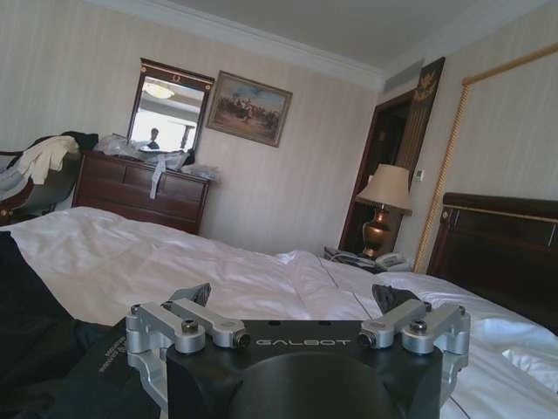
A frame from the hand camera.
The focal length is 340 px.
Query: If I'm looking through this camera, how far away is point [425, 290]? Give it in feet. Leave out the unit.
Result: 5.3
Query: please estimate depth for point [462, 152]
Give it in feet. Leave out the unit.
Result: 7.3
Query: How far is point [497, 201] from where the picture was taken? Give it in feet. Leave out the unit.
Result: 5.8
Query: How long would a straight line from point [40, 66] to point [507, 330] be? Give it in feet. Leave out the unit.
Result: 14.1
